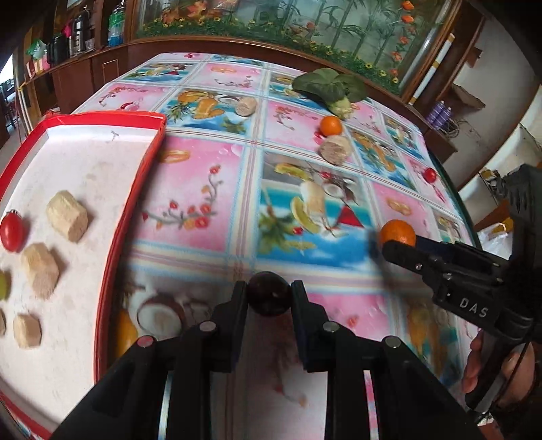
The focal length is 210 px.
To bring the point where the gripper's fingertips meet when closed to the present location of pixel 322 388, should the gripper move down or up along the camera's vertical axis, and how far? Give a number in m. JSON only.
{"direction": "down", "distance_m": 0.071}

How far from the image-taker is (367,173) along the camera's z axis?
0.246 m

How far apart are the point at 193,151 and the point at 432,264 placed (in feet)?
0.730

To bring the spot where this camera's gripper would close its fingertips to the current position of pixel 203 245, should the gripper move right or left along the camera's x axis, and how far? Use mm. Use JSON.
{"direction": "left", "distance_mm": 45}

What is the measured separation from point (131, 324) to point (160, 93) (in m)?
0.311

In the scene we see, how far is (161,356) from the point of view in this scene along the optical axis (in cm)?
6.1

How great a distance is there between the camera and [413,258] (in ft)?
0.396

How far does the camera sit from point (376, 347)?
0.213ft

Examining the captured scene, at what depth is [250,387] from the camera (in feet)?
0.334

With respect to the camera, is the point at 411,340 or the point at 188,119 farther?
the point at 188,119

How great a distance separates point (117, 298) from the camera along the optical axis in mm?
105

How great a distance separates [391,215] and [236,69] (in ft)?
1.299

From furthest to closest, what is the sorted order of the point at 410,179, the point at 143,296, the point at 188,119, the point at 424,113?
1. the point at 424,113
2. the point at 410,179
3. the point at 188,119
4. the point at 143,296

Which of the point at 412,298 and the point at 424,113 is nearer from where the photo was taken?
the point at 412,298

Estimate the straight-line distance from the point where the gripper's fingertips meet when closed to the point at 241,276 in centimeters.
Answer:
2.1

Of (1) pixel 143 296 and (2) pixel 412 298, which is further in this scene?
(2) pixel 412 298

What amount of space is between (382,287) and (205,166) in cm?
19.7

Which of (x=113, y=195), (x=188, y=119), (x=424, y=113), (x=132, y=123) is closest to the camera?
(x=113, y=195)

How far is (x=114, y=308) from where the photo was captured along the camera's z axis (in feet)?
0.333

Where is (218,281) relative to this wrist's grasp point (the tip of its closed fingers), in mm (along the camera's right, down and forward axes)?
(-32, -3, 2)

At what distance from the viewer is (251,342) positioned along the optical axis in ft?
0.385

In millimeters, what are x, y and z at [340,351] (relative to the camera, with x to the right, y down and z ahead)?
(25, 41, 61)

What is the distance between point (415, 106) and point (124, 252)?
5.791 ft

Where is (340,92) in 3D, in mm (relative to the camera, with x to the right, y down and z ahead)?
(126, -247, 288)

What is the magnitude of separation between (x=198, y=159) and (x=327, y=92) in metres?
0.275

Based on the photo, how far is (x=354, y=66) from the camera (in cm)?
84.9

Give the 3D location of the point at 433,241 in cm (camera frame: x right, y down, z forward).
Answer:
(15.3, 0.8, 14.9)
